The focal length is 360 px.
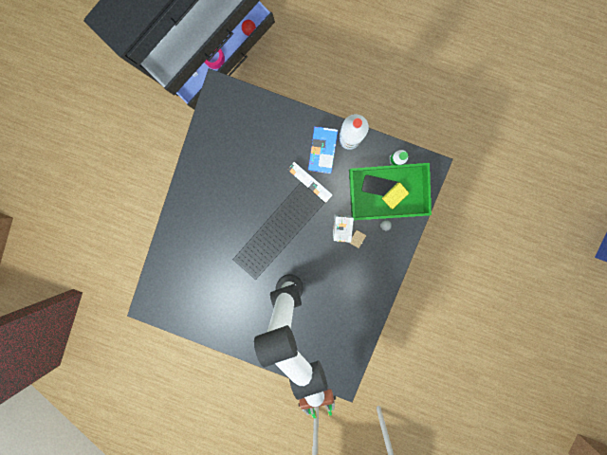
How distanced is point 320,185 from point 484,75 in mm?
1279

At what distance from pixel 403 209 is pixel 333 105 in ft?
2.891

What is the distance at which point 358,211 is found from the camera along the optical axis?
1.456 meters

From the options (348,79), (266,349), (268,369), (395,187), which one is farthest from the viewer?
(348,79)

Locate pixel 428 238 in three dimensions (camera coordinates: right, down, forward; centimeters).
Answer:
(72.4, 6.3, 207.0)

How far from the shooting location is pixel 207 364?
7.261 ft

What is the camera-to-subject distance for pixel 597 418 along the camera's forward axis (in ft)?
6.949

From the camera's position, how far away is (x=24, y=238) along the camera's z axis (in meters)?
2.198

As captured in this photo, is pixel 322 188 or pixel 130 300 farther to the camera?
pixel 130 300

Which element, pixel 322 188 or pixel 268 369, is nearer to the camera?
pixel 322 188

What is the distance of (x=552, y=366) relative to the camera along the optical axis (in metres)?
2.103

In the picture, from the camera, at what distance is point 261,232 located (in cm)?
147.1

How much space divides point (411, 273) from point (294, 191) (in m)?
1.017

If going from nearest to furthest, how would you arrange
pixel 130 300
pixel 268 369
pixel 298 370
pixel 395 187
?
pixel 298 370, pixel 395 187, pixel 268 369, pixel 130 300

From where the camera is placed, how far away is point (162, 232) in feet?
4.953

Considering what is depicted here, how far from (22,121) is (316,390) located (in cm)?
231.5

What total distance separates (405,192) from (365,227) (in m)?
0.207

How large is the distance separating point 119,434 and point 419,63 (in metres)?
2.904

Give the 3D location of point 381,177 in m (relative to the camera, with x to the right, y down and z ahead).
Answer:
(0.316, -0.201, 1.438)

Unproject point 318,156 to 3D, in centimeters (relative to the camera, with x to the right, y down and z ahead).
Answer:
(5.7, -27.3, 137.6)

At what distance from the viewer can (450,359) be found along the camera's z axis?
2.131 metres

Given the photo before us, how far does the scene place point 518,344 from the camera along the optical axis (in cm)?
210.1

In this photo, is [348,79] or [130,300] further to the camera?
[130,300]
